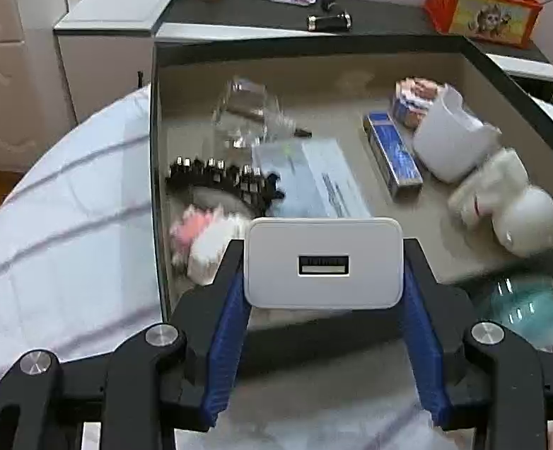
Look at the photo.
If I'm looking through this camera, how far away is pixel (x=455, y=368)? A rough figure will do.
Approximately 7 cm.

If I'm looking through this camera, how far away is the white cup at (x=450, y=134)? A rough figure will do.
Approximately 27 cm.

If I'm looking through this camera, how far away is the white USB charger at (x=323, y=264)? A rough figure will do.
Approximately 10 cm.

